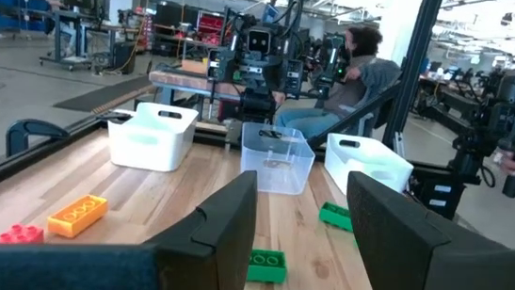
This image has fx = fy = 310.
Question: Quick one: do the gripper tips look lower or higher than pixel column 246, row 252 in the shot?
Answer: Higher.

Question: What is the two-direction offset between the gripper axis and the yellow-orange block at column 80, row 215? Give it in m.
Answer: 0.262 m left and 0.171 m down.

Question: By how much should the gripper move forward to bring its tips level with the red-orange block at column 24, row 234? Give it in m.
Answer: 0.173 m.

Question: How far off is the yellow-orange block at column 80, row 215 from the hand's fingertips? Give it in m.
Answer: 0.386 m.

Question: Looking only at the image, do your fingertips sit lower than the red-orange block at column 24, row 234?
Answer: No.

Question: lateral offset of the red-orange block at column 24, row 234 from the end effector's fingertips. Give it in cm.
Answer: 28.9 cm left.

